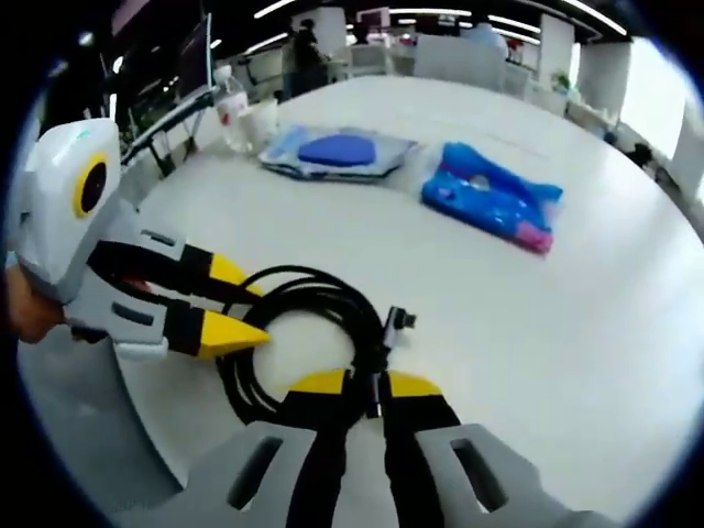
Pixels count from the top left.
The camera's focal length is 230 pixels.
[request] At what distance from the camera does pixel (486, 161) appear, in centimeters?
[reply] 18.5
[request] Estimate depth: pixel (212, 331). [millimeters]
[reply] 104
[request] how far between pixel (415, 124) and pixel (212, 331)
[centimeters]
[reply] 40.2
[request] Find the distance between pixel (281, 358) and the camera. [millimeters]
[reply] 137
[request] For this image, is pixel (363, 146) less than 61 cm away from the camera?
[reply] yes
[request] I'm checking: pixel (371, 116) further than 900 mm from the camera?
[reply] no
